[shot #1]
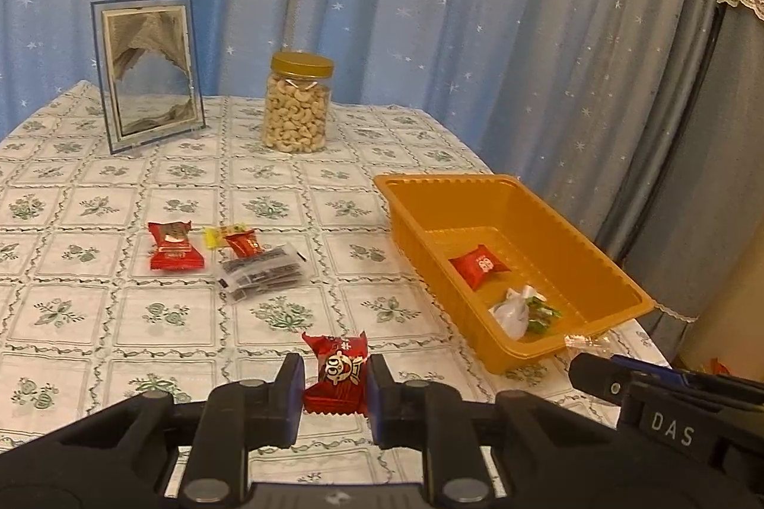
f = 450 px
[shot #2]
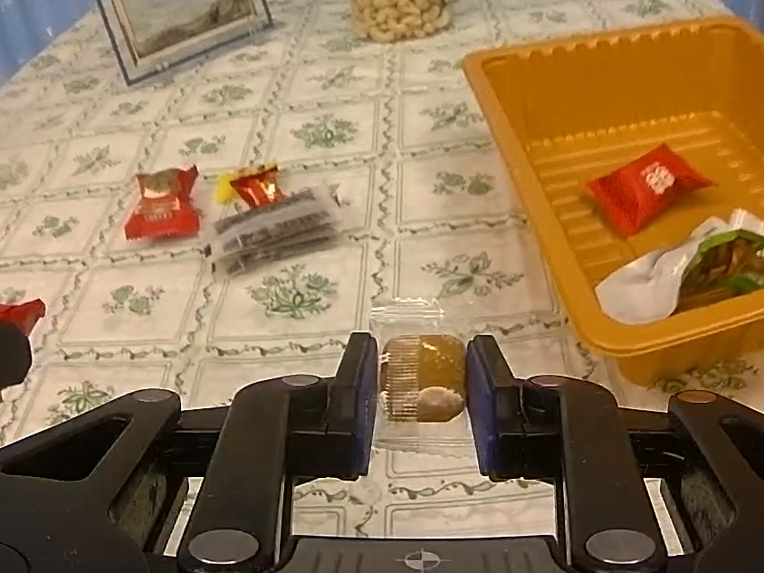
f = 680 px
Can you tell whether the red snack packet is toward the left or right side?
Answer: right
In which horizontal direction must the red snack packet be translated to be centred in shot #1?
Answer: right
